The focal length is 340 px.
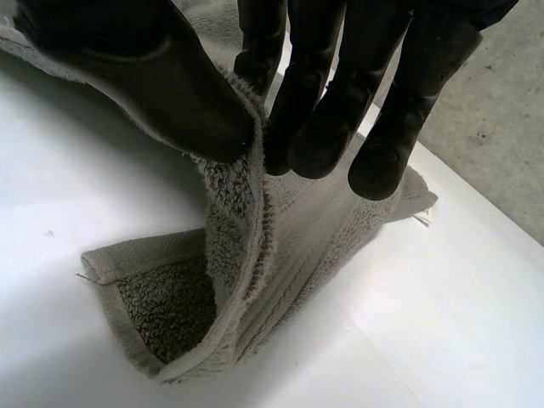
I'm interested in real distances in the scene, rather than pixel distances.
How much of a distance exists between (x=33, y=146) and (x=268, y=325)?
15.2cm

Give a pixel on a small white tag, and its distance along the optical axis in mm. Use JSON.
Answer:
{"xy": [422, 217], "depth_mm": 361}

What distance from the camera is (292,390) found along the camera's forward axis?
14.5 cm

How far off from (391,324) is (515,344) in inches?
5.48

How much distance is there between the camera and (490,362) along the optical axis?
23.2 centimetres

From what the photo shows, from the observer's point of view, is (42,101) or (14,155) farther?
(42,101)

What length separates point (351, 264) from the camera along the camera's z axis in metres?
0.23

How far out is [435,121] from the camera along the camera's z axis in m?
0.65

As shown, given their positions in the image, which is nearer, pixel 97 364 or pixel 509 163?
pixel 97 364

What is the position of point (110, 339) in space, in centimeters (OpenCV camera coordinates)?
(-5.9, 5.2, 12.4)

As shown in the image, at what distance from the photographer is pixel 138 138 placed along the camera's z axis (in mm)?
217

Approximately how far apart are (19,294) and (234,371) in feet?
0.28

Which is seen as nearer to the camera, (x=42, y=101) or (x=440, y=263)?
(x=42, y=101)

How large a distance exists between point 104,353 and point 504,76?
0.70 m

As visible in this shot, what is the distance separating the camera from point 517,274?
391mm

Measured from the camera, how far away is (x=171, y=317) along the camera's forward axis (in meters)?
0.14

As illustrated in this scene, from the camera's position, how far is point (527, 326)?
30.1cm

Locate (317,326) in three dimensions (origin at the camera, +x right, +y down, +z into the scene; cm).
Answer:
(2.6, 6.7, 17.9)
